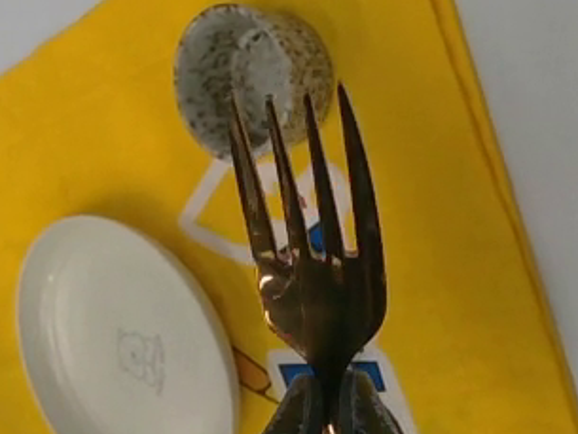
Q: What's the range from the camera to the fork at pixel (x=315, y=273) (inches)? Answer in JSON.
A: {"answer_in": 6}
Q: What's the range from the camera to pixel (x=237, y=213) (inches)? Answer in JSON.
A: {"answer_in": 16}
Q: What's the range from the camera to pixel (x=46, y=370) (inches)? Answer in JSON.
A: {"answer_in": 21}
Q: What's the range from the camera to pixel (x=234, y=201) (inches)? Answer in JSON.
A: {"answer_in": 16}
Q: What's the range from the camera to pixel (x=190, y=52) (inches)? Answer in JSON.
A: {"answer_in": 14}
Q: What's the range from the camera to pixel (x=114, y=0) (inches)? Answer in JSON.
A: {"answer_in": 17}
